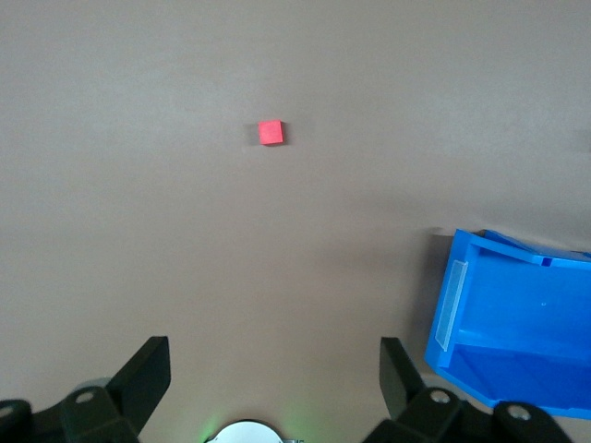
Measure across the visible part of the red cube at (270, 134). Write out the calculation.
True span ~ 3.6 cm
Opposite edges: (269, 121), (272, 144)
Span in the image = sqrt((272 - 269)**2 + (144 - 121)**2) = 23 px
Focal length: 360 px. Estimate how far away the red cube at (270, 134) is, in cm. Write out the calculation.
Depth = focal length * true span / span in the image = 360 * 3.6 / 23 = 56.3 cm
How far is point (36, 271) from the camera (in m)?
0.653
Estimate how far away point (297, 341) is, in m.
0.672
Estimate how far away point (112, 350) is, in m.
0.685
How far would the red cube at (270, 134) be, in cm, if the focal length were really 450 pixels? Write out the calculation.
Depth = focal length * true span / span in the image = 450 * 3.6 / 23 = 70.4 cm
